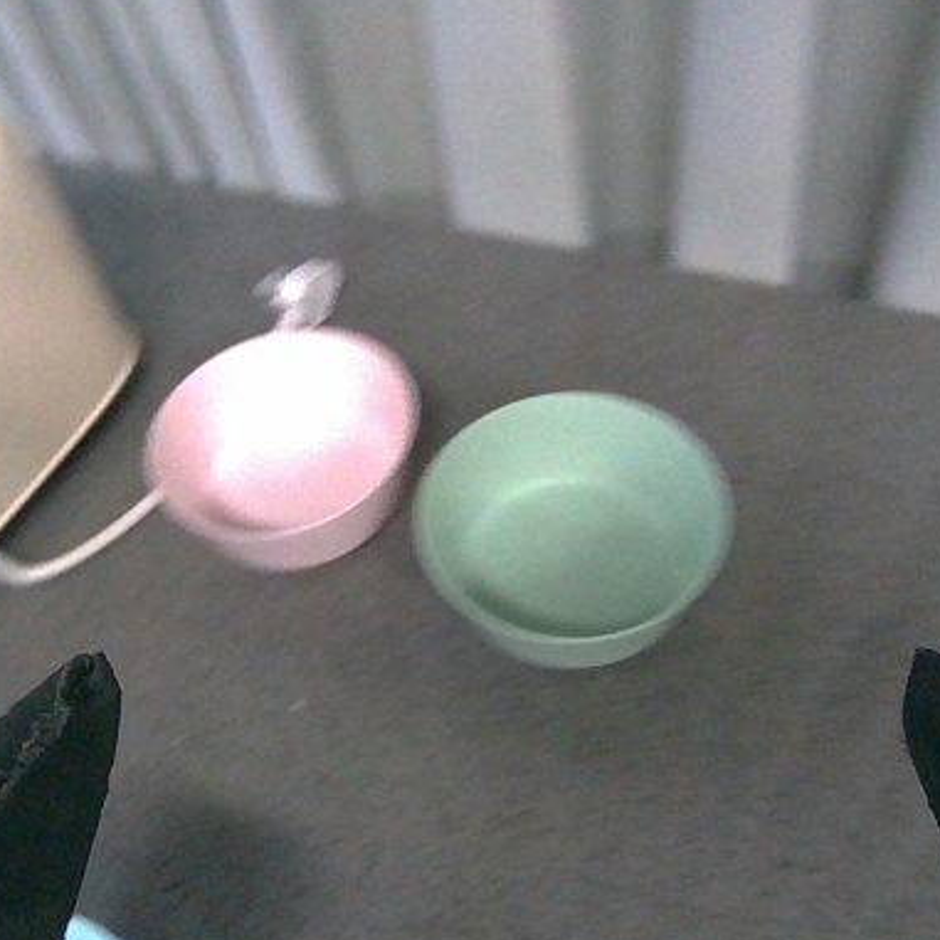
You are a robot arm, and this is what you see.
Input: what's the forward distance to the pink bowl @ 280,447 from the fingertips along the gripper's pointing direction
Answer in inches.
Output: 13.1 inches
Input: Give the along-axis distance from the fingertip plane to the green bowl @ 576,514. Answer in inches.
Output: 11.0 inches
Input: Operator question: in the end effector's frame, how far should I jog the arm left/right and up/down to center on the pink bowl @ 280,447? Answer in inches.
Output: 2.7 inches left and 6.5 inches down
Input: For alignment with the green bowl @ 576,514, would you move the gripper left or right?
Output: right
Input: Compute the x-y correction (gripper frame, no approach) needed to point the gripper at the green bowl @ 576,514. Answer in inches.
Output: 2.6 inches right and 6.5 inches down
